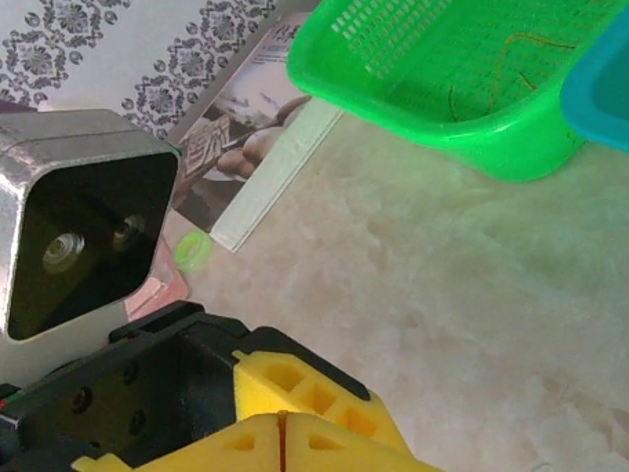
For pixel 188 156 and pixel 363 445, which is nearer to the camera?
pixel 363 445

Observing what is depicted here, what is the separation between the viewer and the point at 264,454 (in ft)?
0.245

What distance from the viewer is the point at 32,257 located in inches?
4.22

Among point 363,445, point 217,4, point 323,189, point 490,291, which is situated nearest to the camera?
point 363,445

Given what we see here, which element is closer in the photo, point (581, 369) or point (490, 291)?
point (581, 369)

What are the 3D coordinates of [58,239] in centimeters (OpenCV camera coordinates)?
(-5.4, 0.1, 11.1)

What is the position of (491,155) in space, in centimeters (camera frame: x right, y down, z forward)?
(10.3, -4.7, 32.4)

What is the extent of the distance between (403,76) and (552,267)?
24.4cm

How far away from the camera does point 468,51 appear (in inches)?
18.65

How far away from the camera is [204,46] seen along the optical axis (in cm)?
66.1

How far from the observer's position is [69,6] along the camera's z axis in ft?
1.840

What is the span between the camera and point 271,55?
61.1 centimetres

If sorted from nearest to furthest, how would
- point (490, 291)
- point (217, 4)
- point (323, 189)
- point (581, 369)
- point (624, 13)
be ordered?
point (624, 13)
point (581, 369)
point (490, 291)
point (323, 189)
point (217, 4)

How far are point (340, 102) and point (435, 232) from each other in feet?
0.377

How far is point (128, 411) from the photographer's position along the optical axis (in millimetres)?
141

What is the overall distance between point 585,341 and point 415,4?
33.5cm

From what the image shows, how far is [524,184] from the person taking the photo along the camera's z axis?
376 millimetres

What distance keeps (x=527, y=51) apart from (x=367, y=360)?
0.270 meters

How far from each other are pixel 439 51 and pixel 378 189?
14.7cm

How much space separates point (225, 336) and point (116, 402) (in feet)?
0.117

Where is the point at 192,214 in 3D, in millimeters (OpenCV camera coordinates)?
(-119, -21, 523)

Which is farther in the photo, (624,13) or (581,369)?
(581,369)

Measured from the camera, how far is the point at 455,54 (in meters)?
0.481
